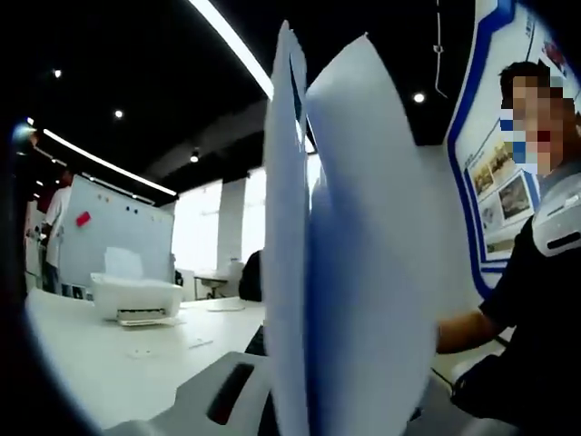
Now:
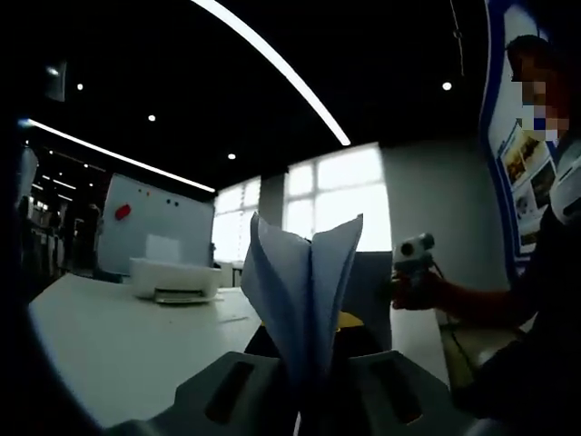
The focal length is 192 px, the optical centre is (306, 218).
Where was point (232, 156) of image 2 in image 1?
[195, 159]
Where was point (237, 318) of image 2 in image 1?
[202, 342]
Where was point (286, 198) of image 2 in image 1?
[247, 204]
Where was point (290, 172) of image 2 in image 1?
[251, 176]
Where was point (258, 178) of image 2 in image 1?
[219, 181]
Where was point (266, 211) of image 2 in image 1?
[226, 217]
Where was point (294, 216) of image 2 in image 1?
[254, 223]
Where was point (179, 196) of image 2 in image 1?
[138, 203]
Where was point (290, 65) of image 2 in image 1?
[262, 68]
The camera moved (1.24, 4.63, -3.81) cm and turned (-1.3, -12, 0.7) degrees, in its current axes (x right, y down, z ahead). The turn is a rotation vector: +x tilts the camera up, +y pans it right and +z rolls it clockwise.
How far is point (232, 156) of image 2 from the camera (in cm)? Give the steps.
Match in image 1: (195, 159)
Lens distortion: too large to triangulate
Depth by eye ≈ 290.0 cm
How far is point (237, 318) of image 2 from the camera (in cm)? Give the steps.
Match in image 1: (202, 342)
Lens distortion: too large to triangulate
Depth by eye ≈ 53.4 cm
